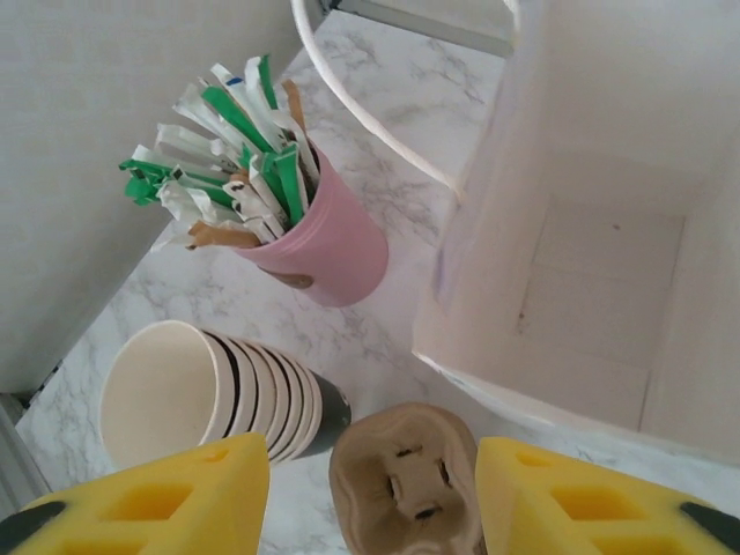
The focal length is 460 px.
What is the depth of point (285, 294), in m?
0.504
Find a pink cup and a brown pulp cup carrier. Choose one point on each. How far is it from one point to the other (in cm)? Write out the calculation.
Pink cup: pixel (332, 257), depth ≈ 38.4 cm
Brown pulp cup carrier: pixel (401, 468), depth ≈ 35.7 cm
Offset across the image ≈ 17.7 cm
Depth offset = 38.4 - 35.7 = 2.7 cm
Total distance = sqrt(offset across the image^2 + depth offset^2) = sqrt(17.7^2 + 2.7^2) = 17.9 cm
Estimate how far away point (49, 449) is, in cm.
54.9
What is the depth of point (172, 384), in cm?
27.2
